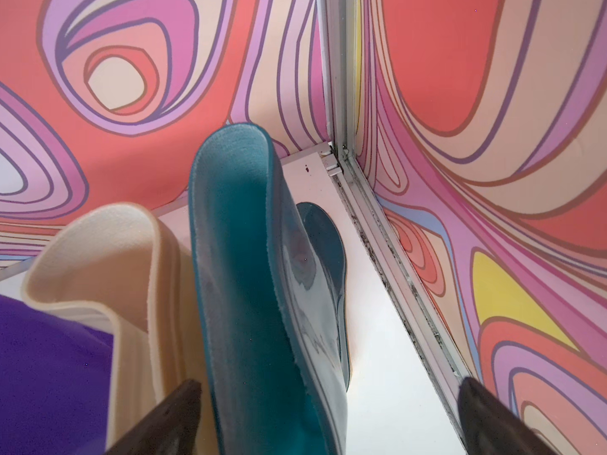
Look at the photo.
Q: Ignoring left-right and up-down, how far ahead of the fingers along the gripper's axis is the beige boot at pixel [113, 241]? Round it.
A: about 6 cm
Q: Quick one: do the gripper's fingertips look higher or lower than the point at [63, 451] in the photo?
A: higher
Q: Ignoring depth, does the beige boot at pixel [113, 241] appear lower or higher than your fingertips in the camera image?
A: higher
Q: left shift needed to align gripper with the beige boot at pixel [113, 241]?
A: yes
